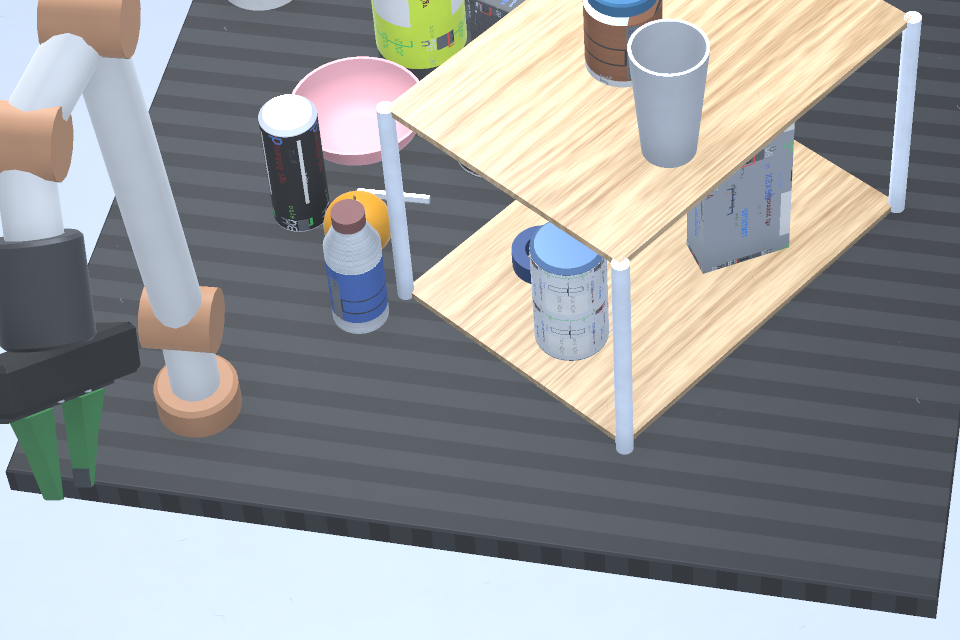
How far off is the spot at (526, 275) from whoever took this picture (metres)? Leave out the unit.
2.49
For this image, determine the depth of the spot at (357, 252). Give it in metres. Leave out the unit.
2.40
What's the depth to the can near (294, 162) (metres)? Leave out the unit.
2.49
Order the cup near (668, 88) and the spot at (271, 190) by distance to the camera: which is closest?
cup near (668, 88)
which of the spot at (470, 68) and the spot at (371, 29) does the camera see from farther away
spot at (371, 29)
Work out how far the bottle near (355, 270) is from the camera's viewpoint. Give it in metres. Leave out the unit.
2.41
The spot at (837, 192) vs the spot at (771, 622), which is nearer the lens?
spot at (837, 192)
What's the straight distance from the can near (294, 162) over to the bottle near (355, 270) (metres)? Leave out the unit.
0.14
